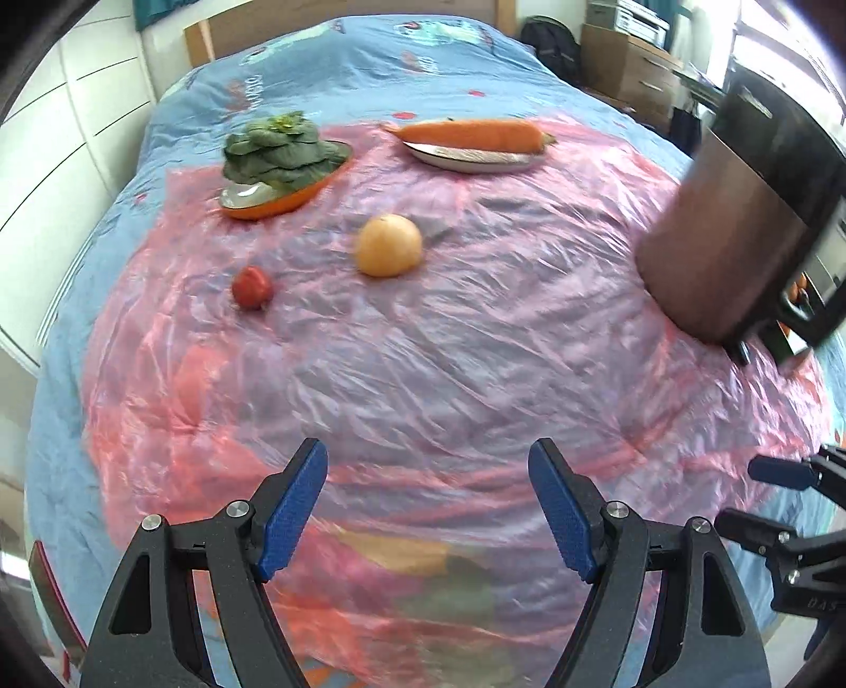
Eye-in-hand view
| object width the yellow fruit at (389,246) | 0.053 m |
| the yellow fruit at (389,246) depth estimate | 0.225 m |
